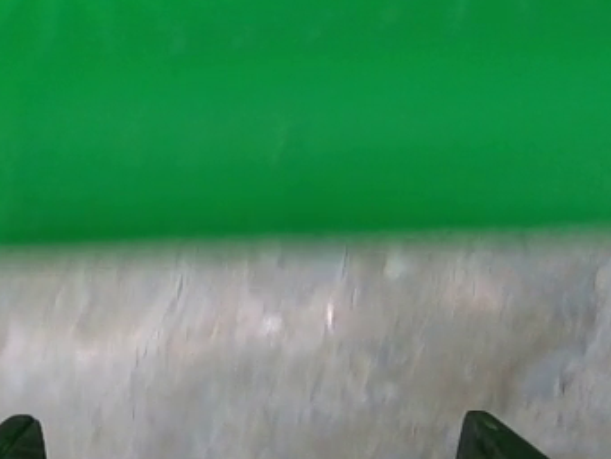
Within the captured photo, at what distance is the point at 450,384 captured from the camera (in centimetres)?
17.7

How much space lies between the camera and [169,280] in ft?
0.547

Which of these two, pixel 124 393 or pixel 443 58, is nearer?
pixel 443 58

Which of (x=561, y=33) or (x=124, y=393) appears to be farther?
(x=124, y=393)

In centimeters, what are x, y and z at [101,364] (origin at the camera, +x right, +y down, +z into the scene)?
(-5.1, 3.4, 17.3)

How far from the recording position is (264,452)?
18.2cm

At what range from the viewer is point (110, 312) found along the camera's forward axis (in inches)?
6.65

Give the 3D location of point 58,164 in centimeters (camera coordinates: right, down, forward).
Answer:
(-5.6, -1.5, 15.5)

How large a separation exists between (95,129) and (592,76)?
10.8 cm

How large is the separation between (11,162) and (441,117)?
9.7 cm

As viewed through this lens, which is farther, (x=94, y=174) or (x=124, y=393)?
(x=124, y=393)

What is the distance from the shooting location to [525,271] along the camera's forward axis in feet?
0.551

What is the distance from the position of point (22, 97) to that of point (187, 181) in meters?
0.041

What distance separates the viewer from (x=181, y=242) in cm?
16.4

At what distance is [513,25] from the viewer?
14.9 centimetres

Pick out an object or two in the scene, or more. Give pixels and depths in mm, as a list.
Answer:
- marbled grey-brown tabletop (246, 323): 171 mm
- basket (228, 34): 147 mm

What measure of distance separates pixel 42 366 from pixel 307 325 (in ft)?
0.222

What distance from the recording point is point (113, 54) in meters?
0.148
